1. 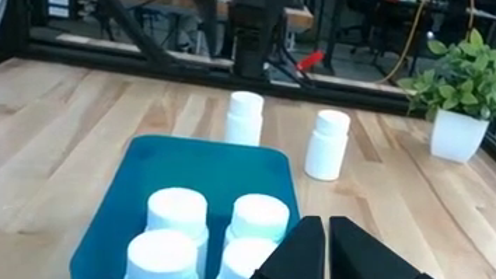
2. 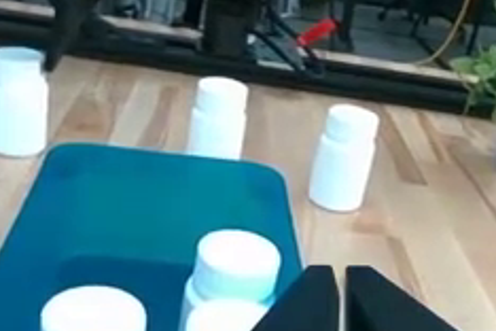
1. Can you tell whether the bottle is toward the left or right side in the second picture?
right
